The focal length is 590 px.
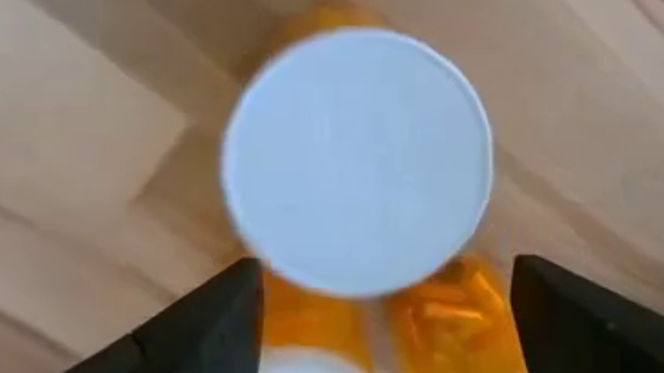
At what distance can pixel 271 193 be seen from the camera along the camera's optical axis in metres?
0.101

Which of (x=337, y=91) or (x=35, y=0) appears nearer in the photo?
(x=337, y=91)

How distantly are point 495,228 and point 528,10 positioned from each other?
0.214ft

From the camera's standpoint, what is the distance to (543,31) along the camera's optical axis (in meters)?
0.157

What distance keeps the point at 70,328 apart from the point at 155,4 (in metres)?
0.105

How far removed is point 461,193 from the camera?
0.336 ft

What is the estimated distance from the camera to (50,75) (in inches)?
6.08

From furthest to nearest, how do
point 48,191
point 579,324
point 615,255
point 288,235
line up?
point 615,255 > point 48,191 > point 288,235 > point 579,324

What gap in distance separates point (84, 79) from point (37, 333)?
3.37 inches

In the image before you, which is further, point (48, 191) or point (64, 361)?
point (64, 361)

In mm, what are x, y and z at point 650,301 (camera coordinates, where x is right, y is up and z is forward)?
(107, -39, 197)

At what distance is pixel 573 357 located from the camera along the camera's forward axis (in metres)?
0.083

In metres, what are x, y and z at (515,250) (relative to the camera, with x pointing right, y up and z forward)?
(0.058, -0.020, 0.185)

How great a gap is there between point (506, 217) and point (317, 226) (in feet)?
0.312

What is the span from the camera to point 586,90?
164 millimetres

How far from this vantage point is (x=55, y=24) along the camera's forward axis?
14.9cm

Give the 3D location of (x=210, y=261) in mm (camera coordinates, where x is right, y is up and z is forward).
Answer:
(-37, -23, 180)

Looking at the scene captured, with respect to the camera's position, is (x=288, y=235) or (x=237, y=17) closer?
(x=288, y=235)

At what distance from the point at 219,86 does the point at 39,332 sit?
10.0cm

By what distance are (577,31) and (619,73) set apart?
18mm

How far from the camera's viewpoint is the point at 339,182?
0.101 m

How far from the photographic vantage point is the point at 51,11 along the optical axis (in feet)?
0.486

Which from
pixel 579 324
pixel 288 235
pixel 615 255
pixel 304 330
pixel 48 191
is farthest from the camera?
pixel 615 255
